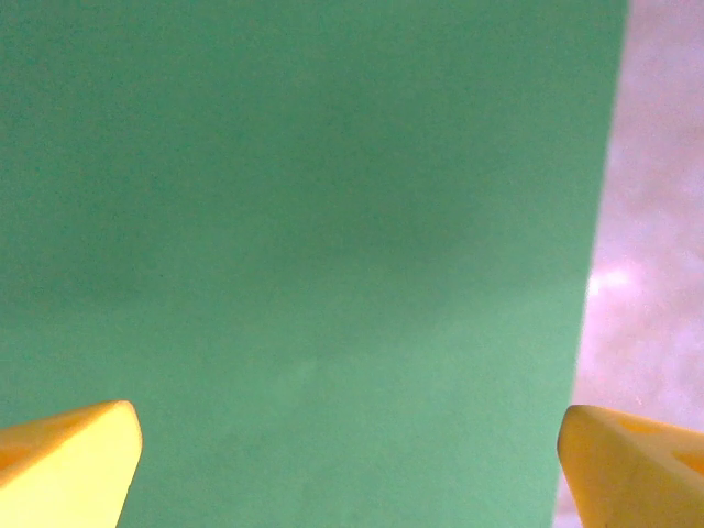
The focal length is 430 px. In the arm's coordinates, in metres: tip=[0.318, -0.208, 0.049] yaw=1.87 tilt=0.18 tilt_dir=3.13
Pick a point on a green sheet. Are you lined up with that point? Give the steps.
Green sheet: at (297, 224)
Going straight down, the gripper lands at: (341, 347)
Error right in the image ≈ -0.013 m
Error up in the image ≈ 0.037 m
Image right, in the arm's axes = (cos(yaw), sin(yaw)) = (cos(1.87), sin(1.87)) = (-0.295, 0.956)
Image up, in the arm's axes = (-sin(yaw), cos(yaw)) = (-0.956, -0.295)
Move = error right · image right + error up · image up = -0.013 · (-0.295, 0.956) + 0.037 · (-0.956, -0.295) = (-0.032, -0.023) m
Goal = tip + move = (0.318, -0.208) + (-0.032, -0.023) = (0.286, -0.231) m
Distance to move = √((-0.032)² + (-0.023)²) = 0.039 m
Lined up (within 0.02 m)? 0.039 ≥ 0.02, so no
